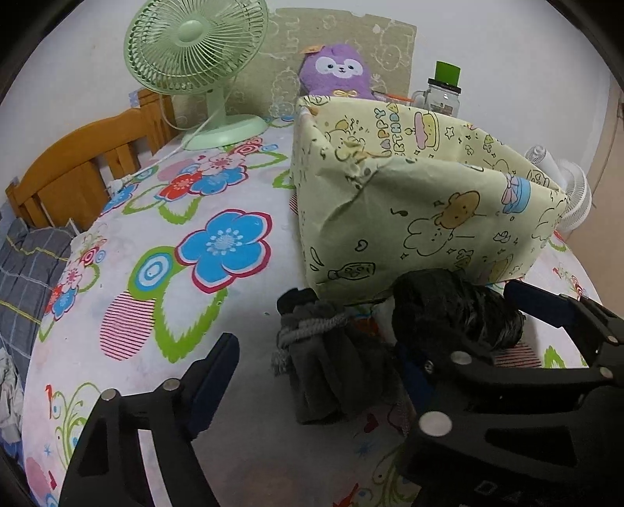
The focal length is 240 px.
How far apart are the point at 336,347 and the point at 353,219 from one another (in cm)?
5.2

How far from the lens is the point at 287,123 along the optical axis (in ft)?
1.397

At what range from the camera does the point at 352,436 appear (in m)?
0.100

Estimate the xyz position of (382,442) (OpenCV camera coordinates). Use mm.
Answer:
(35, 87, 97)

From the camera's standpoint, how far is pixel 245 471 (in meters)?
0.085

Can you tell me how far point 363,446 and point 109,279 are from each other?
233 mm

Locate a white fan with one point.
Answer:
(579, 192)

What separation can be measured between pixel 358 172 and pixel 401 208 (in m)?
0.025

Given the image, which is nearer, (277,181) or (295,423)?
(295,423)

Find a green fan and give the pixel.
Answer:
[195,50]

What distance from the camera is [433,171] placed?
74 mm

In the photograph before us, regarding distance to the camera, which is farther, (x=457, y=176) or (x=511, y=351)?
(x=511, y=351)

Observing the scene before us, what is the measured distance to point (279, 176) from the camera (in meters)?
0.263

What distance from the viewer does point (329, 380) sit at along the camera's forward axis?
0.290 ft

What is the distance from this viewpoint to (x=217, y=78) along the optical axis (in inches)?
9.66

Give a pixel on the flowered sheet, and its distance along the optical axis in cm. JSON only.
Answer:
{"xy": [155, 249], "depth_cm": 18.2}

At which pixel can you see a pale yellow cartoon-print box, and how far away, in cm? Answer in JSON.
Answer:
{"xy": [410, 187], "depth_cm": 7.7}

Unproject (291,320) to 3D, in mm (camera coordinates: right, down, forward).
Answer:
(-10, 21, 103)

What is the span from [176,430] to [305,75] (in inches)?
20.23

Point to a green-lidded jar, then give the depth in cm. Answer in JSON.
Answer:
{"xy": [444, 89], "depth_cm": 31.1}

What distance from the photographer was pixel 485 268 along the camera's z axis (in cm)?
13.2

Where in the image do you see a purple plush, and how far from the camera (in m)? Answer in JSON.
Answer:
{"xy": [335, 70], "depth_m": 0.323}

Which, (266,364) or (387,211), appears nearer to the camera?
(387,211)
